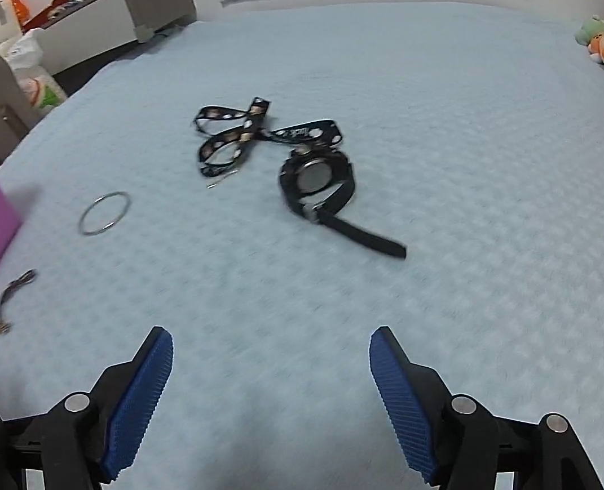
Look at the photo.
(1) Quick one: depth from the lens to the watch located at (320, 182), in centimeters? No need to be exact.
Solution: It's roughly 32 centimeters from the lens.
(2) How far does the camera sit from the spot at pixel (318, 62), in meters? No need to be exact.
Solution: It's roughly 0.56 meters from the lens.
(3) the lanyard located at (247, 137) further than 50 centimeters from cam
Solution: no
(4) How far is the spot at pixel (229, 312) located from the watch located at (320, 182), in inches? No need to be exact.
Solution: Around 6 inches.
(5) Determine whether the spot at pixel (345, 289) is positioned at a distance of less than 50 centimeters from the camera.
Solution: yes
